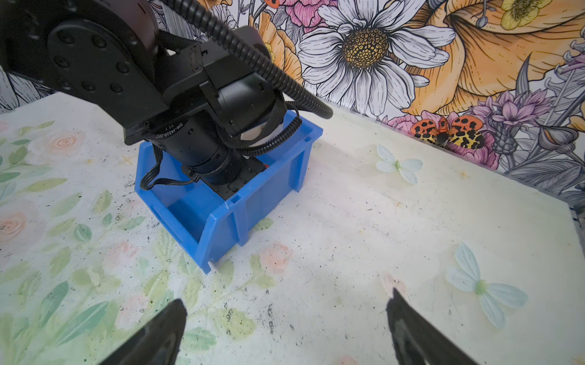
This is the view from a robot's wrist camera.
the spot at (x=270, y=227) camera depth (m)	0.33
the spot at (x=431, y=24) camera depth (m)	0.39
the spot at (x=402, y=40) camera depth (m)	0.43
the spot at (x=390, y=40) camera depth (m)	0.44
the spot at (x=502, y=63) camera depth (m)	0.38
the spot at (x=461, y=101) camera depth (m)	0.44
